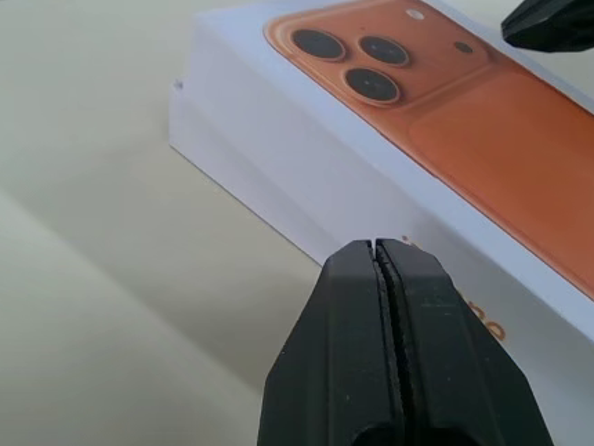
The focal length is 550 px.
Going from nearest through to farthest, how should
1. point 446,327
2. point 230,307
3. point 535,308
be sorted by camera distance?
point 446,327 → point 535,308 → point 230,307

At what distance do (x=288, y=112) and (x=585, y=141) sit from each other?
0.282 ft

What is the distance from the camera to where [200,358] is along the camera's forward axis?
0.427ft

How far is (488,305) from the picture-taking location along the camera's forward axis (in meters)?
0.112

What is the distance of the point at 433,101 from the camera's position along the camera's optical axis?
0.461 feet

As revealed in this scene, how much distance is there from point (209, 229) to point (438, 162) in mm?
70

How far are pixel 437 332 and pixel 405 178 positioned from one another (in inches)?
2.15

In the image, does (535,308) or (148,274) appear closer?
(535,308)

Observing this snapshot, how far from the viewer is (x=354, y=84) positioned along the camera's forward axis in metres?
0.136

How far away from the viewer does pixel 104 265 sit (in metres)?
0.145

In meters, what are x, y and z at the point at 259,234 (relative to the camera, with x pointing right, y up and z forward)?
(-0.011, -0.003, 0.161)

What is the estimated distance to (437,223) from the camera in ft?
0.362

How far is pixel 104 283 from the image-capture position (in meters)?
0.141

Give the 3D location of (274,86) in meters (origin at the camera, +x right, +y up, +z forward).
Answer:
(-0.005, 0.033, 0.130)

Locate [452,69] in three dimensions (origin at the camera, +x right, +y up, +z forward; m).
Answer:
(0.045, 0.045, 0.155)

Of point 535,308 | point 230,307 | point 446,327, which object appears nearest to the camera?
point 446,327

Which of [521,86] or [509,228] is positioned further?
[521,86]

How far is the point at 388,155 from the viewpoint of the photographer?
0.393 ft

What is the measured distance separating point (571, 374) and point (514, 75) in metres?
0.096

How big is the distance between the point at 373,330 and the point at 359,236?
6.5 cm

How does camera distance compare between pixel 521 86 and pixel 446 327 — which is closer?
pixel 446 327

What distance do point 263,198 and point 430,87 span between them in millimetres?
55

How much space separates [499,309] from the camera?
4.32 inches
